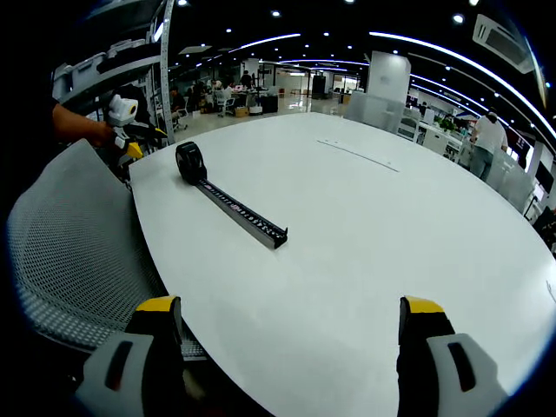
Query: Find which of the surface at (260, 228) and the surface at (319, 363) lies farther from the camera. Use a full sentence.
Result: For the surface at (260, 228) versus the surface at (319, 363), the deeper object is the surface at (260, 228).
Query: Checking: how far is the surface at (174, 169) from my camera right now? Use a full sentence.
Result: The surface at (174, 169) lies at roughly 0.427 m from the camera.
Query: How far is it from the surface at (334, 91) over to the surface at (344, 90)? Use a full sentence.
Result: distance from the surface at (334, 91) to the surface at (344, 90) is roughly 0.373 m
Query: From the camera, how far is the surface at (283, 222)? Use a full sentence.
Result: The depth of the surface at (283, 222) is 0.284 m.
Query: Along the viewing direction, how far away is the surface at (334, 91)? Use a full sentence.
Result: Along the camera's viewing axis, the surface at (334, 91) is 5.196 m out.
